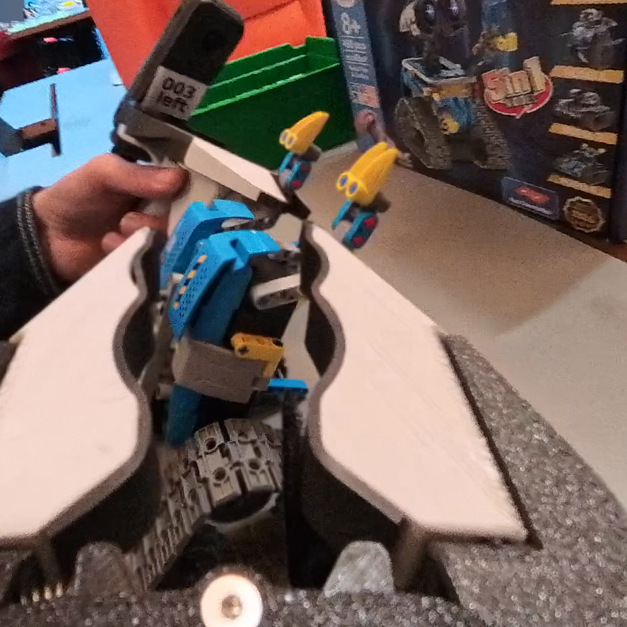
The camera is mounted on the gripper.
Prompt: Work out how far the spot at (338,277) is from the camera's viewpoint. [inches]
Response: 4.4 inches

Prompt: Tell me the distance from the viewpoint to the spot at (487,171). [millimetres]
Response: 479 millimetres

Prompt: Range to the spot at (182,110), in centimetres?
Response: 34.7 centimetres

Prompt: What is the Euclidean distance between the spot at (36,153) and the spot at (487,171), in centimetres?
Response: 82.2 centimetres

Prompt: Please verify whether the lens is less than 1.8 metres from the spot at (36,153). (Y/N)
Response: Y

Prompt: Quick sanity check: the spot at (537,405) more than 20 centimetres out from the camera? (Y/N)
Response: Y

